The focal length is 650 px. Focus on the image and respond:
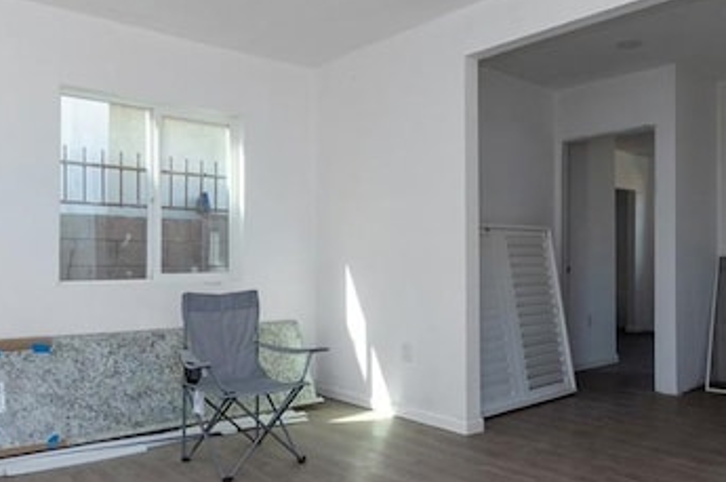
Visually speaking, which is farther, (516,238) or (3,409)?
(516,238)

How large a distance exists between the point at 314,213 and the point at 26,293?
2.20 metres

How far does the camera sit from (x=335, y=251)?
5171 mm

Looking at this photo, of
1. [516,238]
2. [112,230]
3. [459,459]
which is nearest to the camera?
[459,459]

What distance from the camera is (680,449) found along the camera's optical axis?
12.2 feet

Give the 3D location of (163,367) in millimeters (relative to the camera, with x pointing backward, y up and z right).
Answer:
(-4390, -840, -1329)

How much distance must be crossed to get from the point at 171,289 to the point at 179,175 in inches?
32.8

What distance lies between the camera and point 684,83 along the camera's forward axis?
5.39m

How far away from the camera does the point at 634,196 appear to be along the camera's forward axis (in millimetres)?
9366

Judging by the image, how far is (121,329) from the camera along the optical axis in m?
4.37

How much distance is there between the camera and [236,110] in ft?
16.4

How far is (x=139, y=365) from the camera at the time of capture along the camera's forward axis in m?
4.30

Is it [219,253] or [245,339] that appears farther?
[219,253]

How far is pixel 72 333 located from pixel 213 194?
1.41m

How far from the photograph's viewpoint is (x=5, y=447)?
146 inches

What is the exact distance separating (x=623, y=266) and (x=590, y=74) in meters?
4.38

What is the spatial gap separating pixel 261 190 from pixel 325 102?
93 cm

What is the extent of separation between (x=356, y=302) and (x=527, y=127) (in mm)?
2364

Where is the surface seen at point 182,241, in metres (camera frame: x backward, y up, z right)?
(-4.76, 0.00, -1.31)

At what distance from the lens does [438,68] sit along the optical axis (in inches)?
170

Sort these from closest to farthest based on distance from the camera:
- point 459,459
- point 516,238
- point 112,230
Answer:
point 459,459, point 112,230, point 516,238

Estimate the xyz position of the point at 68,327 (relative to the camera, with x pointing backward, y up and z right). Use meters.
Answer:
(-4.17, -0.54, -1.85)

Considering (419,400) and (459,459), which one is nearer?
(459,459)
